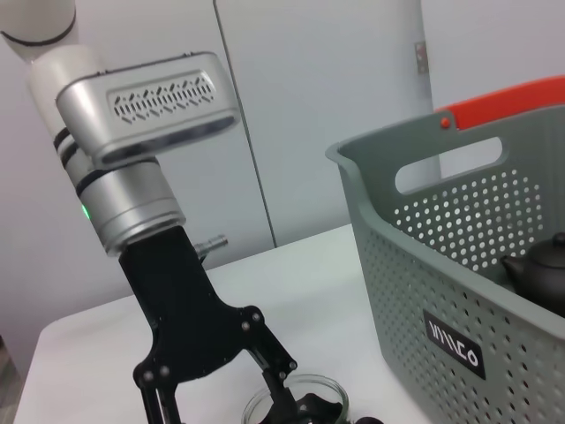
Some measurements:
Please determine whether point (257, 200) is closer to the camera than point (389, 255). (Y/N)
N
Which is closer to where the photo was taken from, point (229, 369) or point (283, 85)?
point (229, 369)
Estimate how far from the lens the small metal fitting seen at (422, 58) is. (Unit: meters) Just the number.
0.756
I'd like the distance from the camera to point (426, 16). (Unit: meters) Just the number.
0.719
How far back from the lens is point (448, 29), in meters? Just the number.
0.689
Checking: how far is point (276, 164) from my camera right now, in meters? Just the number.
0.755
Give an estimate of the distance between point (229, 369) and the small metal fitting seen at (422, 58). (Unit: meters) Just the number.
0.503
